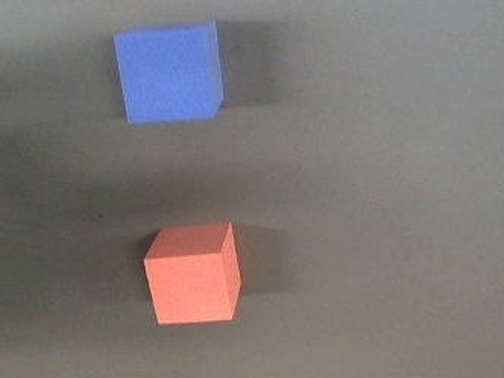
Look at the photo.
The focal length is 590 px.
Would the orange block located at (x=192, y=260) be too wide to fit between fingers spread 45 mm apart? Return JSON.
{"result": true}
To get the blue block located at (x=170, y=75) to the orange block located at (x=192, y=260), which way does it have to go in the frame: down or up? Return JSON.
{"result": "down"}
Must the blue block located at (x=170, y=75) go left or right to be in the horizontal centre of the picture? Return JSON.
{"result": "right"}
